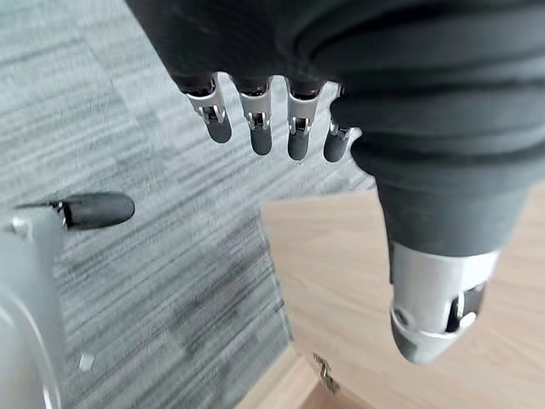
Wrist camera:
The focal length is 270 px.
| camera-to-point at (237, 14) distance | 0.06 meters. |
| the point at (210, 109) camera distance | 0.15 meters. |
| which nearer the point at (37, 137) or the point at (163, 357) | The point at (37, 137). |
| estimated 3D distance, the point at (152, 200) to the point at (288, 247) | 0.31 meters. |
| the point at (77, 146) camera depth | 0.51 meters. |
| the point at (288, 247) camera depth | 0.60 meters. |
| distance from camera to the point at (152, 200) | 0.57 meters. |
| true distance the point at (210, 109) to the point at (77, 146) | 0.50 meters. |
